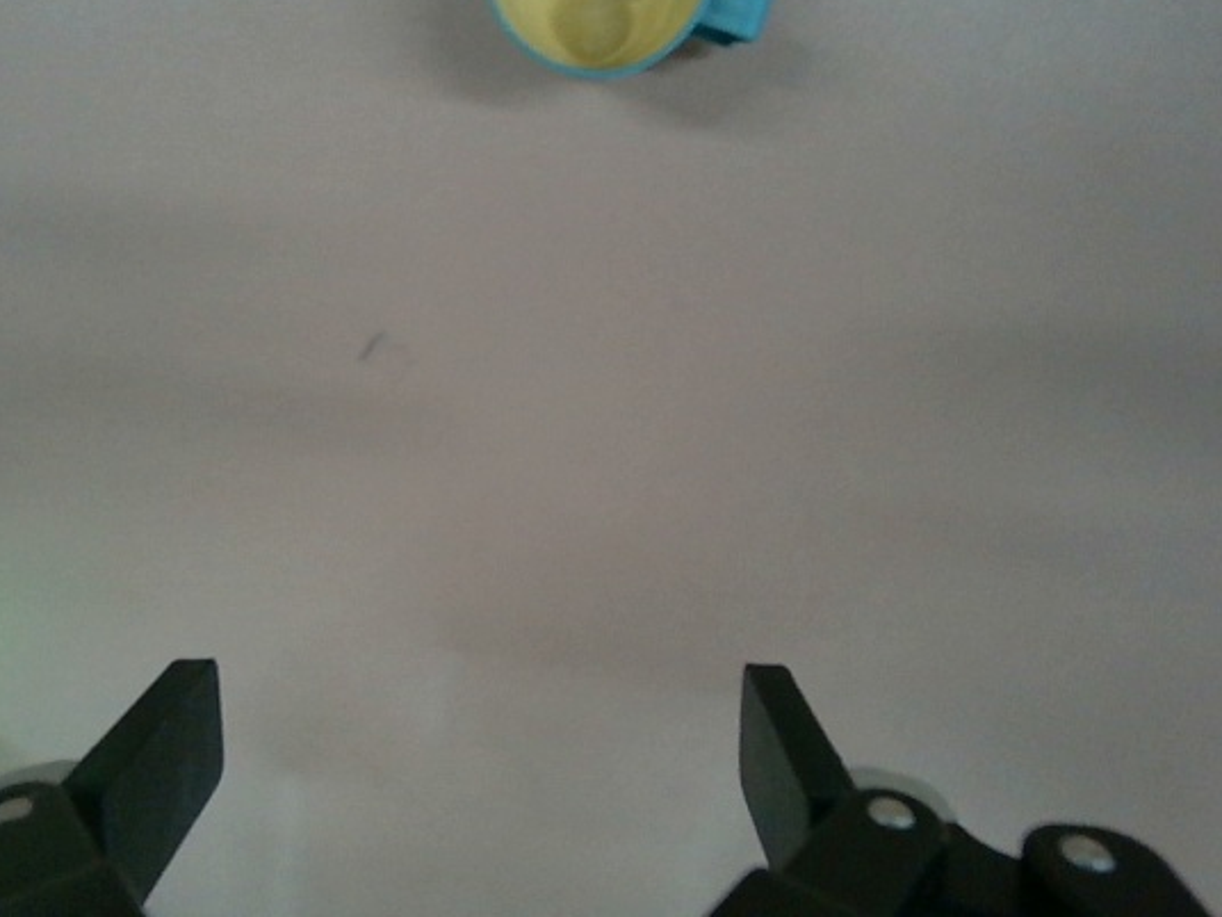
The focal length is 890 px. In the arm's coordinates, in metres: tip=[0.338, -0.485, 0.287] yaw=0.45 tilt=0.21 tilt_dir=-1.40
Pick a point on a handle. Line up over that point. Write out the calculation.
Handle: pixel (739, 5)
Where the gripper would land: (548, 334)
Gap right in the picture ≈ 0.075 m
Gap up in the picture ≈ 0.145 m
Picture right, in the arm's axes = (cos(yaw), sin(yaw)) = (cos(0.45), sin(0.45)) = (0.900, 0.435)
Picture up, in the arm's axes = (-sin(yaw), cos(yaw)) = (-0.435, 0.900)
Move = gap right · picture right + gap up · picture up = 0.075 · (0.900, 0.435) + 0.145 · (-0.435, 0.900) = (0.004, 0.163) m
New position = tip + move = (0.338, -0.485) + (0.004, 0.163) = (0.342, -0.322) m
Length of the move = √(0.004² + 0.163²) = 0.163 m
Lined up before the move (within 0.02 m)? 0.163 ≥ 0.02, so no
